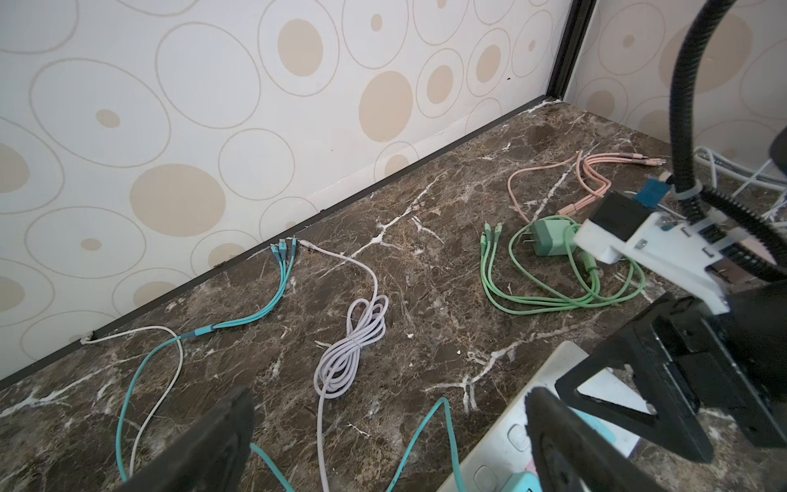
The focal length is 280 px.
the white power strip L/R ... right
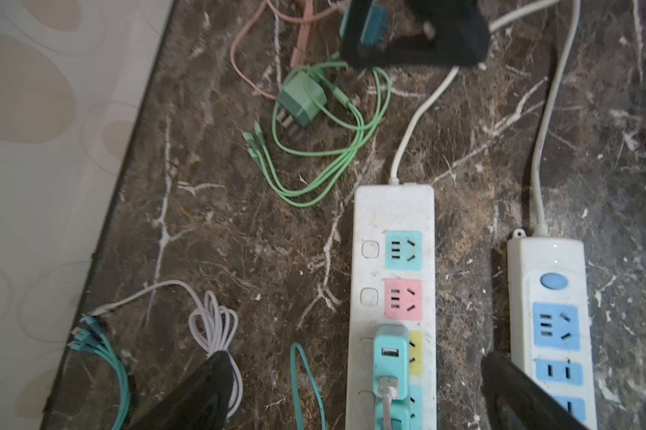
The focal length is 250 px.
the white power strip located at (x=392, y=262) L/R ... right
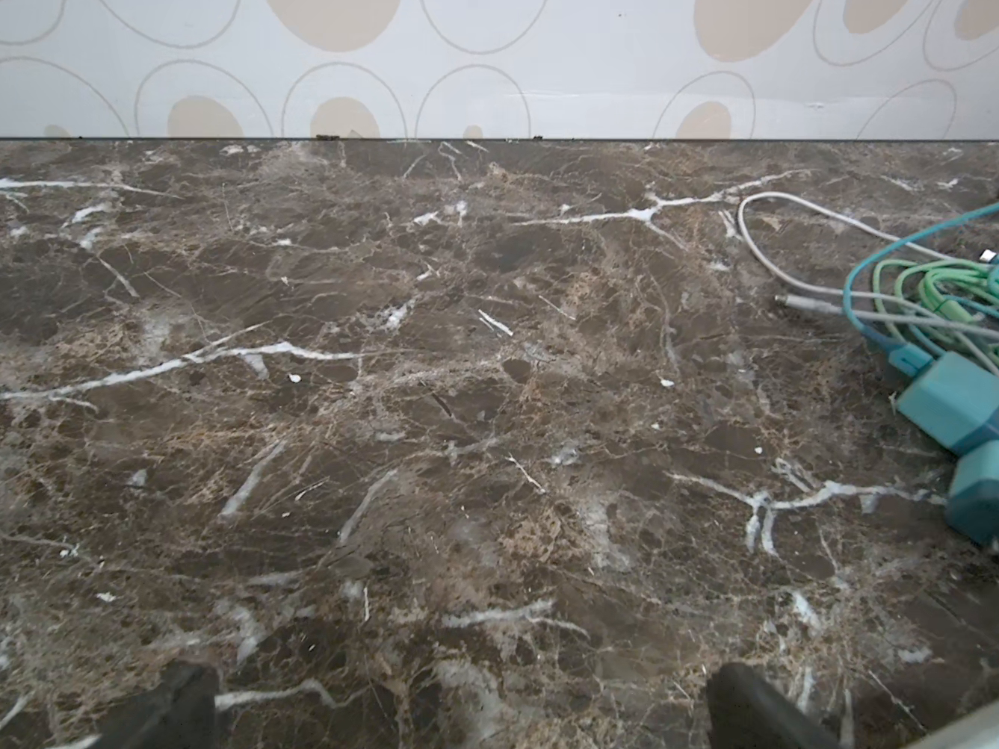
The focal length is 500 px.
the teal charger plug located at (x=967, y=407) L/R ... right
